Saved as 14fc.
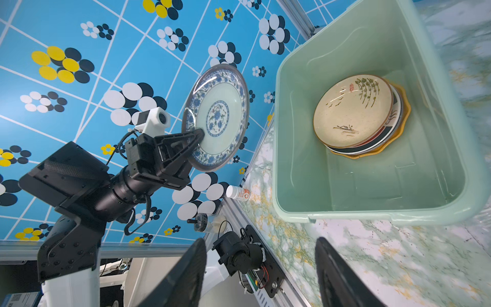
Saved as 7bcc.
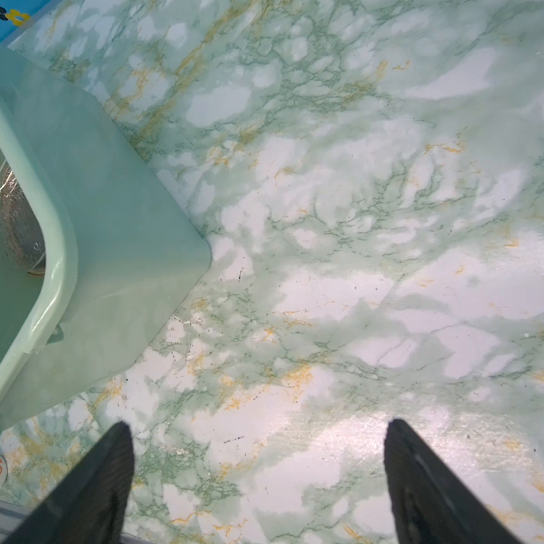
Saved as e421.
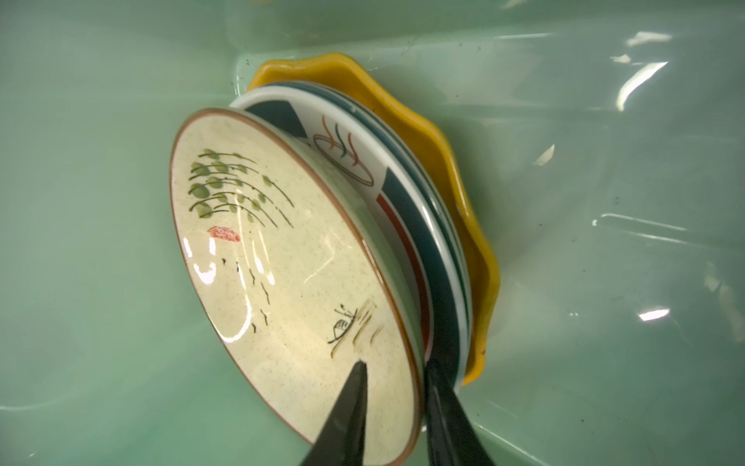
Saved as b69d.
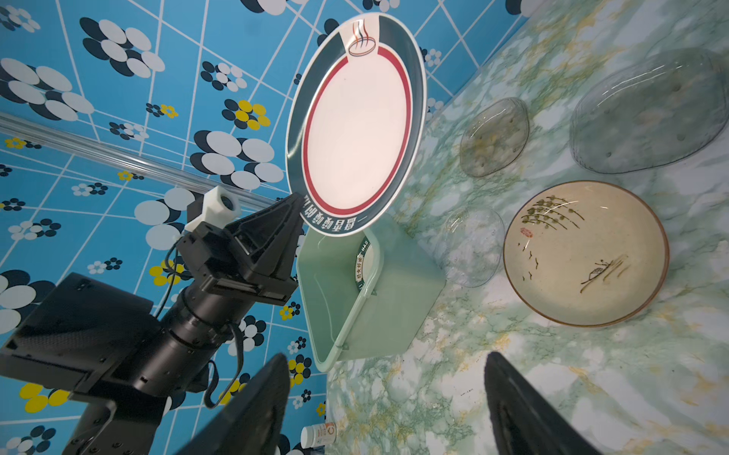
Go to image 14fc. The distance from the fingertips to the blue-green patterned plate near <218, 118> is 21 centimeters.
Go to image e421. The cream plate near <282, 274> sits 8 centimeters from the gripper's fingertips.
